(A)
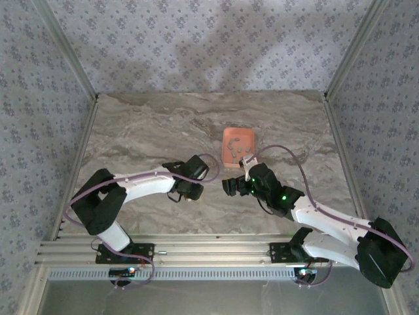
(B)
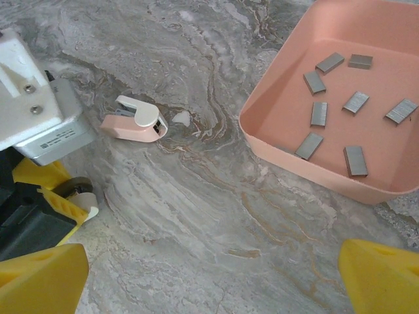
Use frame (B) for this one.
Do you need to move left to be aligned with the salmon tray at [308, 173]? No.
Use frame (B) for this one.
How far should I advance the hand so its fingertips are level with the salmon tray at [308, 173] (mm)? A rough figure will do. 101 millimeters.
